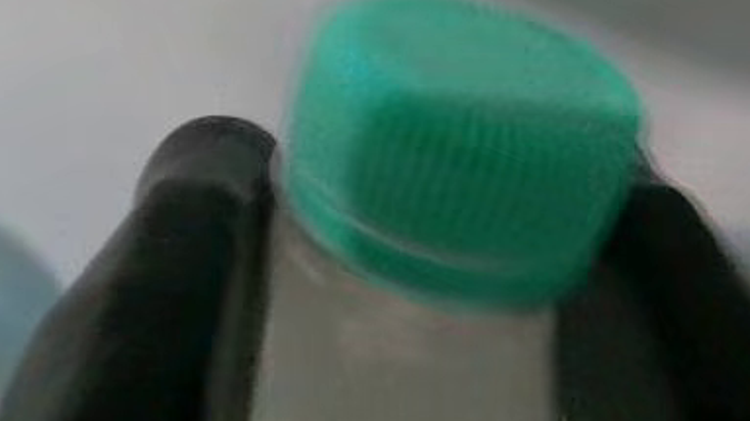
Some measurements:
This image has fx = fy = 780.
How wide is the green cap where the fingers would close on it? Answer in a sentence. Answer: Edge to edge, the green cap spans 3.1cm.
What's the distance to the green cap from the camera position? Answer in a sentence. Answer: From where the picture was taken, the green cap is about 6.4cm away.
